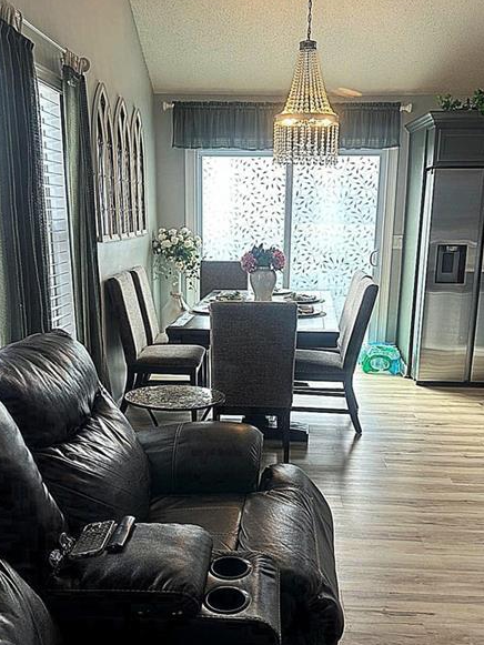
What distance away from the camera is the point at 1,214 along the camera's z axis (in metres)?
2.39

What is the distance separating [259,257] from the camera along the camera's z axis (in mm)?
4075

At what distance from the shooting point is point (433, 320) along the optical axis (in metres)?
5.33

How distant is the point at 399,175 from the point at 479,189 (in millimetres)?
1056

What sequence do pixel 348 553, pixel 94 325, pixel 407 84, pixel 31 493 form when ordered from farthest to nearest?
pixel 407 84 → pixel 94 325 → pixel 348 553 → pixel 31 493

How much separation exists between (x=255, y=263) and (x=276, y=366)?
0.85 metres

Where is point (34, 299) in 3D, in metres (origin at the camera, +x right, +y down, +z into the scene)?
(-0.84, -0.09, 2.57)

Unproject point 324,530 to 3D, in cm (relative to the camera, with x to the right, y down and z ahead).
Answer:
(29, 73, 217)

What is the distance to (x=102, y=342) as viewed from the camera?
362cm

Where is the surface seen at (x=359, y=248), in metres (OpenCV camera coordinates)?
(1.14, -0.72, 6.23)

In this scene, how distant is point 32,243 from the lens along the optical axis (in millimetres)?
2535

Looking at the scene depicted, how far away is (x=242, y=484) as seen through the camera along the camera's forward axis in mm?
2268

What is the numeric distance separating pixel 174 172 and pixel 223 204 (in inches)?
21.8

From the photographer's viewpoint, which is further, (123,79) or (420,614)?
(123,79)

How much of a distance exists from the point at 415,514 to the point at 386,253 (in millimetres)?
3491

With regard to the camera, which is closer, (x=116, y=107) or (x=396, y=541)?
(x=396, y=541)

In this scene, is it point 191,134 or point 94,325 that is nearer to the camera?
point 94,325

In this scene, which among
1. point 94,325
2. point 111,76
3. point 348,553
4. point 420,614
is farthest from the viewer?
point 111,76

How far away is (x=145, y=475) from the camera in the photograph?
2.20 meters

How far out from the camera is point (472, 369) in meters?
5.39

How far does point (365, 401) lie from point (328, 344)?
134 centimetres

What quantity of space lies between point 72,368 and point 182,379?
273 cm

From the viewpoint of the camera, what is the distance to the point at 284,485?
7.41ft
